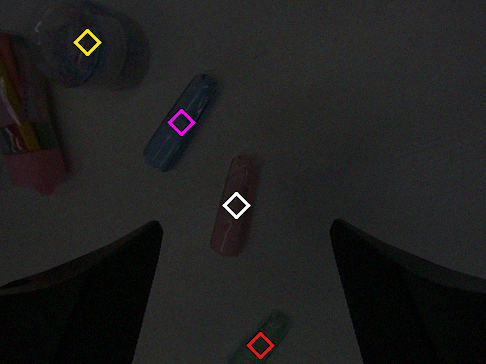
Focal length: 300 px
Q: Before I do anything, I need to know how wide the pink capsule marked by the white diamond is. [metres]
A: around 0.026 meters
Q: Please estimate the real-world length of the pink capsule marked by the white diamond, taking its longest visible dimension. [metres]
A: around 0.085 meters
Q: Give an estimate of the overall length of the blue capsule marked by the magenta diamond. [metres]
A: around 0.085 meters
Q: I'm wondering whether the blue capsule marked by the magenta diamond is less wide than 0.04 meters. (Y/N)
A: Y
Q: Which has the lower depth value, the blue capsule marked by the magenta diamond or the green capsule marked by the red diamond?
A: the blue capsule
